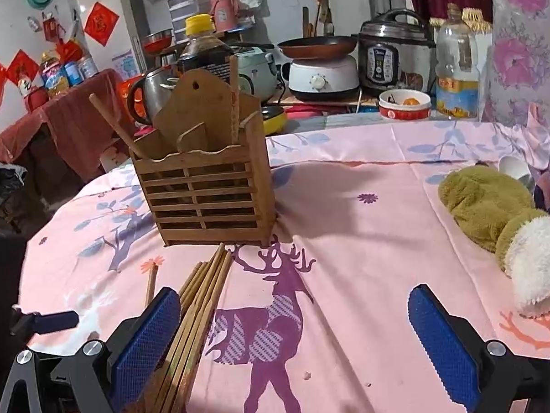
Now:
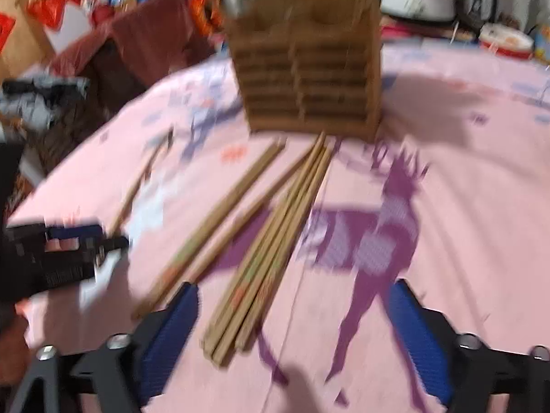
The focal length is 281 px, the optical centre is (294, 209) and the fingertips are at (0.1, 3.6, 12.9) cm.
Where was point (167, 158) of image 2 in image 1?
[98, 268]
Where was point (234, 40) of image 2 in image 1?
[138, 163]
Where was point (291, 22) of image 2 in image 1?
[182, 147]
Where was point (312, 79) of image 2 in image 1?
[206, 195]
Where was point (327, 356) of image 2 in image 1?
out of view
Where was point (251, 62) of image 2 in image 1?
[155, 183]
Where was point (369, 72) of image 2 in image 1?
[252, 186]
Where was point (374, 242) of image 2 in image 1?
[265, 335]
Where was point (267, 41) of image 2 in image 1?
[164, 166]
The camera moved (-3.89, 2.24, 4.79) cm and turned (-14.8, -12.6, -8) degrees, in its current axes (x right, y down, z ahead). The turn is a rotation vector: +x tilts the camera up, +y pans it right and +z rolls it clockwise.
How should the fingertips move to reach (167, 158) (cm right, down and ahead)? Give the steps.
In image 1: (98, 268)
Lens distortion: too large to triangulate
Depth by eye ≈ 31.1 cm
Right of the camera ≈ -15.3 cm
Down from the camera ≈ -6.1 cm
Offset = (right, down, depth) - fingertips = (-15.3, -6.1, 31.1) - (0.1, 3.6, 12.9) = (-15.4, -9.7, 18.2) cm
Is that point where the fingertips would close? no
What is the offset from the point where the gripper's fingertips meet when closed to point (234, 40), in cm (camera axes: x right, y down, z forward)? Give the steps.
In image 1: (138, 163)
Lens distortion: too large to triangulate
Depth by eye ≈ 23.8 cm
Right of the camera ≈ -6.0 cm
Down from the camera ≈ -16.7 cm
Offset = (right, down, depth) - fingertips = (-6.0, -16.7, 23.8) - (0.1, 3.6, 12.9) = (-6.1, -20.3, 10.9) cm
Is that point where the fingertips would close? no
